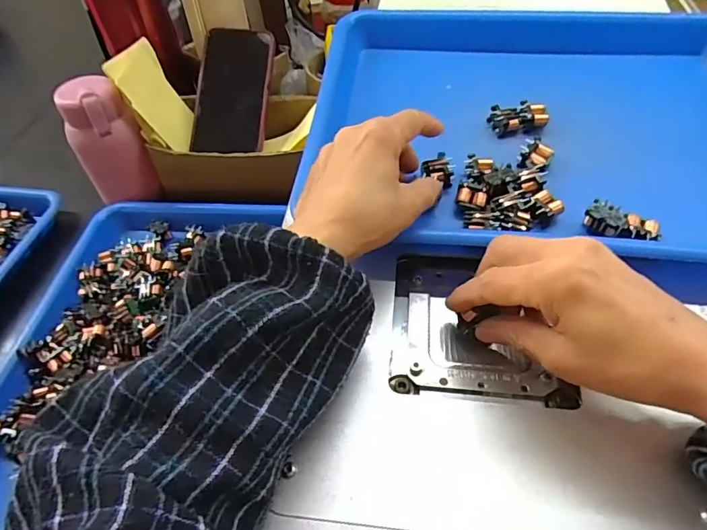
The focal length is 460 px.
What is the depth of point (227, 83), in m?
0.51
